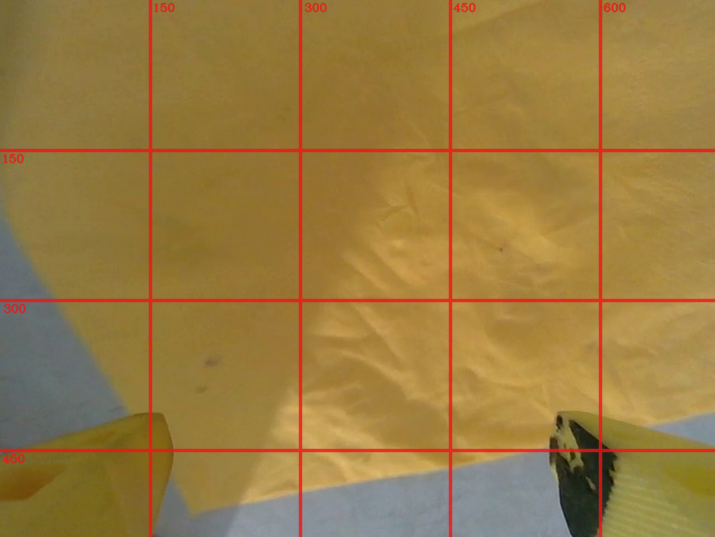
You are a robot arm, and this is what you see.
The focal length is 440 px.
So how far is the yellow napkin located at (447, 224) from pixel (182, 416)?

Approximately 4.3 in.

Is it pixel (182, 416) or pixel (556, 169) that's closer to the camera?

Pixel (556, 169) is in front.

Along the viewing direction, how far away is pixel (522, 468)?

The camera is 5.5 in from pixel (522, 468).

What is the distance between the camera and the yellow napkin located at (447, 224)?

Looks like 4.5 in.

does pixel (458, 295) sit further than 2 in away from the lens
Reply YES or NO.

YES

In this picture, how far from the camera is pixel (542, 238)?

About 4.4 in.

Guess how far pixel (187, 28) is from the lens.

About 4.2 in from the camera.

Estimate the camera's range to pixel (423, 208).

Approximately 4.5 in.

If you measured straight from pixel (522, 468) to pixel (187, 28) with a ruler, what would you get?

Straight line: 6.2 in.

